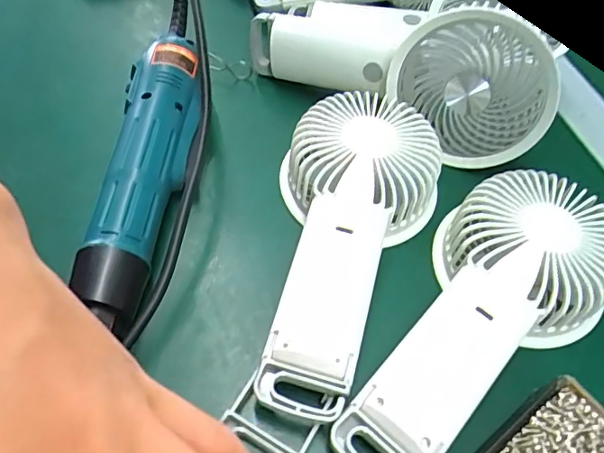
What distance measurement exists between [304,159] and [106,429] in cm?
17.4

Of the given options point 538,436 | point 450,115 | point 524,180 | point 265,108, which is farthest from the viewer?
point 265,108

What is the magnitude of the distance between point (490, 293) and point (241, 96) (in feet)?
0.691

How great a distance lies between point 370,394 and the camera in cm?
21.2

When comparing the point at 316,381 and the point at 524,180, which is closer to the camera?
the point at 316,381

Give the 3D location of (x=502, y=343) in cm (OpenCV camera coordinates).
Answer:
(8.7, 5.1, 22.4)

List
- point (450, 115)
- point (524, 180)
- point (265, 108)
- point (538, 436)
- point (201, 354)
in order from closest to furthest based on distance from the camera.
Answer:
point (538, 436)
point (201, 354)
point (524, 180)
point (450, 115)
point (265, 108)

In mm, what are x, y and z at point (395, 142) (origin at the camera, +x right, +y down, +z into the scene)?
(49, -44, 271)

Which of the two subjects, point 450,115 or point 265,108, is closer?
point 450,115

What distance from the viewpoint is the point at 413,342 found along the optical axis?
0.229 m

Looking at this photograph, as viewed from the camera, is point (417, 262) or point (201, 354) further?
point (417, 262)

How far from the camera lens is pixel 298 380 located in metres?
0.219

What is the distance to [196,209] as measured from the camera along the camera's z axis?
0.944 feet

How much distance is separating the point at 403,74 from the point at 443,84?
24mm

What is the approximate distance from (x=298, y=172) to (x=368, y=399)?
127 mm

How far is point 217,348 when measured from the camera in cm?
24.6

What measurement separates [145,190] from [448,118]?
179 mm

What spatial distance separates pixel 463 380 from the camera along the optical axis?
0.217m

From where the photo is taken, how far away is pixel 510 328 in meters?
0.227

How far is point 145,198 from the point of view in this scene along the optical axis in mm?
253

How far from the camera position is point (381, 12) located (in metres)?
0.383

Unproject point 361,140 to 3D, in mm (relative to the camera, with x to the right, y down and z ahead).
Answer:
(32, -45, 275)

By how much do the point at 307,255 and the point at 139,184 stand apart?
0.090m
